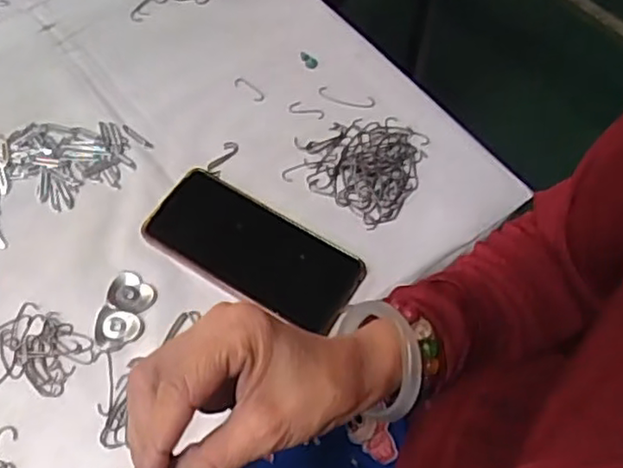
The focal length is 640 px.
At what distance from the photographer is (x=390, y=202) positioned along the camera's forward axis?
1.783 feet

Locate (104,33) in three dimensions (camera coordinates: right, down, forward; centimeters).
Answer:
(-20.0, -19.4, 60.9)

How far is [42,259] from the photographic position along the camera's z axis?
491mm

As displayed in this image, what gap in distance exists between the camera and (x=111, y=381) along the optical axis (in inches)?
17.75

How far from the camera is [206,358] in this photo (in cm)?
26.2

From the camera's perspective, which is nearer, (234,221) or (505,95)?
(234,221)

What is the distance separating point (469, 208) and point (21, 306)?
36.9 centimetres

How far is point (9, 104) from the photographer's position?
56.1 centimetres

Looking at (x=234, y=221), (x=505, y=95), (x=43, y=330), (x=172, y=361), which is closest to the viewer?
(x=172, y=361)

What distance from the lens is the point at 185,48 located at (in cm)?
61.3

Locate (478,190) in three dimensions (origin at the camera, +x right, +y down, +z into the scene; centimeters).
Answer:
(14.0, -3.6, 56.1)

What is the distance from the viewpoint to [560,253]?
39.2 centimetres

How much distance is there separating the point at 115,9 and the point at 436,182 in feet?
1.169

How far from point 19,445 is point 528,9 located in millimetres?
1491

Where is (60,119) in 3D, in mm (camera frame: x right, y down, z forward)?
(-224, -102, 559)

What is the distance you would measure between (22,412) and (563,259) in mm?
371

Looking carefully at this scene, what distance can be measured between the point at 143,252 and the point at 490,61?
4.431 feet

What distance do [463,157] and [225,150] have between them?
0.207 metres

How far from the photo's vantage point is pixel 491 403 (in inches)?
17.28

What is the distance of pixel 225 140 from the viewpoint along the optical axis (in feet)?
1.848

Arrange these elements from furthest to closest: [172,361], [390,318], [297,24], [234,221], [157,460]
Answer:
1. [297,24]
2. [234,221]
3. [390,318]
4. [172,361]
5. [157,460]

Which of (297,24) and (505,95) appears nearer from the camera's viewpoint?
(297,24)

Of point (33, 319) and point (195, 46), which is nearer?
point (33, 319)
